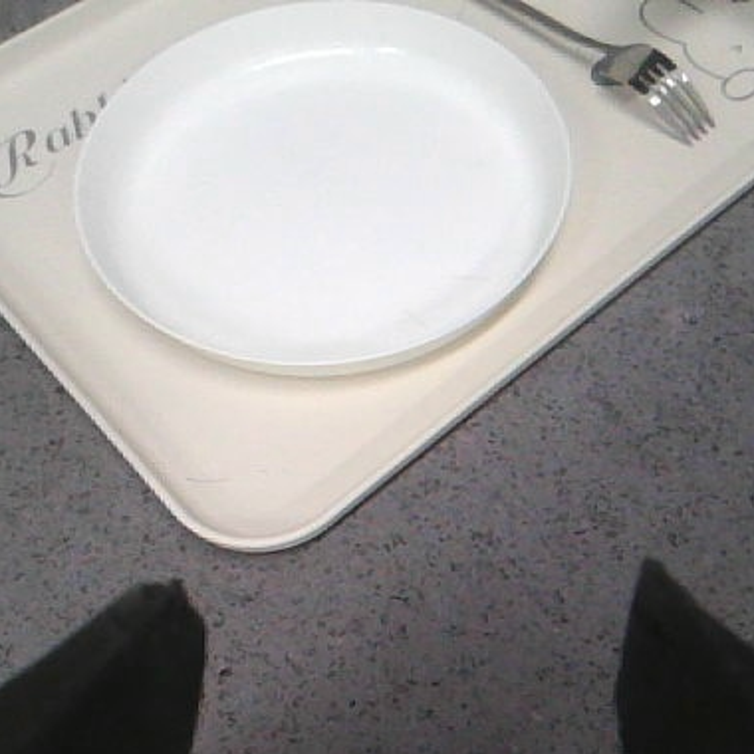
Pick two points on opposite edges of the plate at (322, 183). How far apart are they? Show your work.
True size ≈ 18.2 cm
Opposite edges: (76, 187), (568, 187)
Size in pixels = 568 - 76 = 492 px
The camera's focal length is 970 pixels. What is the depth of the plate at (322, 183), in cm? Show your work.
Distance = focal length · true size / size in pixels = 970 · 18.2 / 492 = 35.9 cm
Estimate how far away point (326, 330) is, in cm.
34.4
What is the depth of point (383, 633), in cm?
29.4
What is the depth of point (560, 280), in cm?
35.7
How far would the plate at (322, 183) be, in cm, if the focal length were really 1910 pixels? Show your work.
Distance = focal length · true size / size in pixels = 1910 · 18.2 / 492 = 70.7 cm
